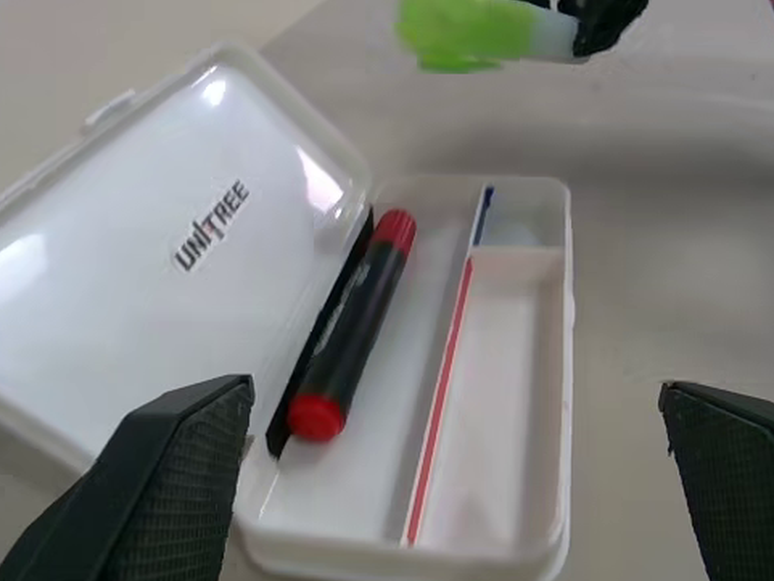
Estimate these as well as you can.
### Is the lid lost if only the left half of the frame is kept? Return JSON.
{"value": "no"}

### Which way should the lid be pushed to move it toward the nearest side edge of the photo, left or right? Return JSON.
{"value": "left"}

